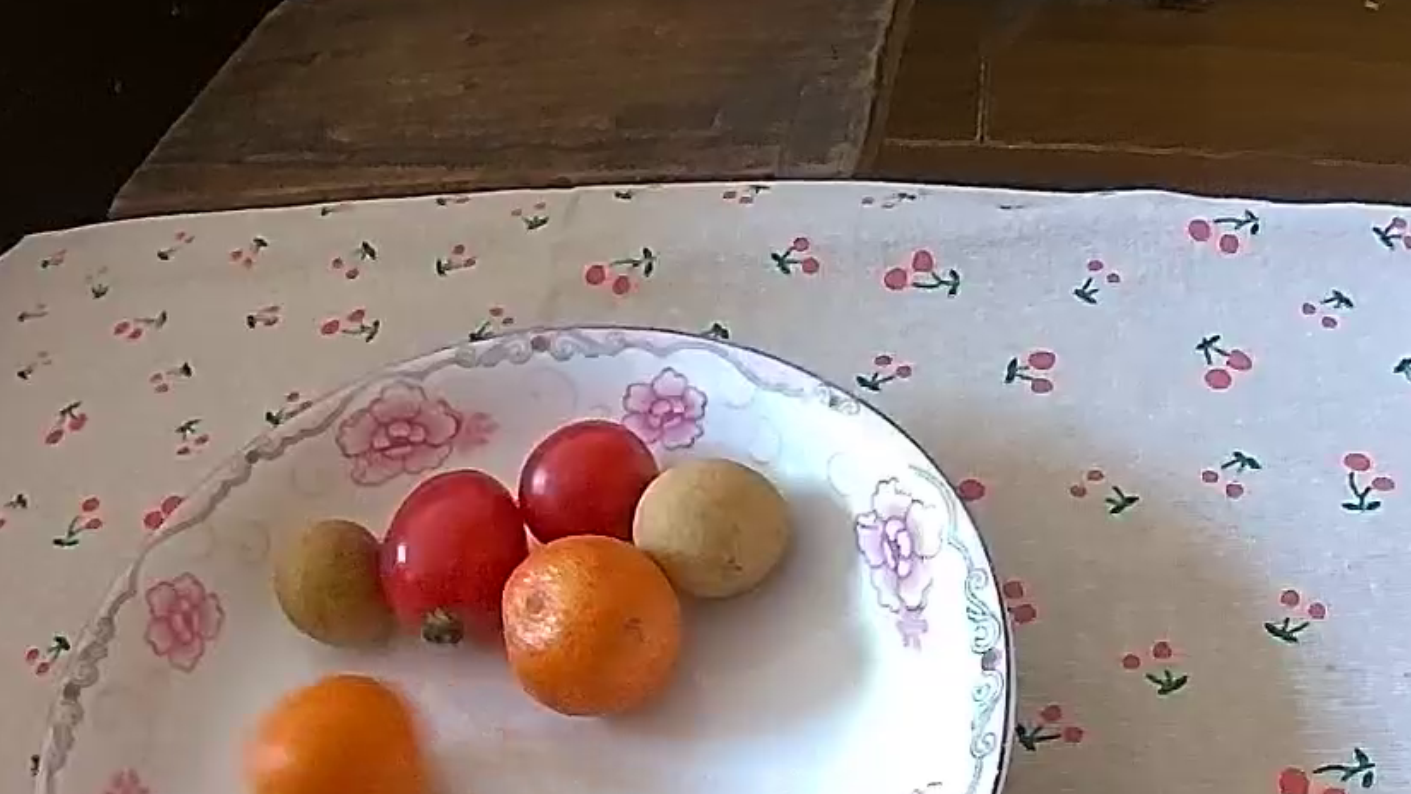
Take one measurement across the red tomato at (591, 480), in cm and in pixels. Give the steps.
Physical size: about 2.7 cm
Edge pixels: (520, 482), (652, 479)
Size in the image = sqrt((652 - 520)^2 + (482 - 479)^2) = 132 px
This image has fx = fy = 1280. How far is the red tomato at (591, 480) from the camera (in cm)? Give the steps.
Depth = focal length * physical size / size in the image = 1280 * 2.7 / 132 = 26.2 cm
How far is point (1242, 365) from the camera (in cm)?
28.6
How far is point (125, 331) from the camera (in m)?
0.38
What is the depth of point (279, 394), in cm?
34.5
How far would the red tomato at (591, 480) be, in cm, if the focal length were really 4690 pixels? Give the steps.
Depth = focal length * physical size / size in the image = 4690 * 2.7 / 132 = 95.9 cm
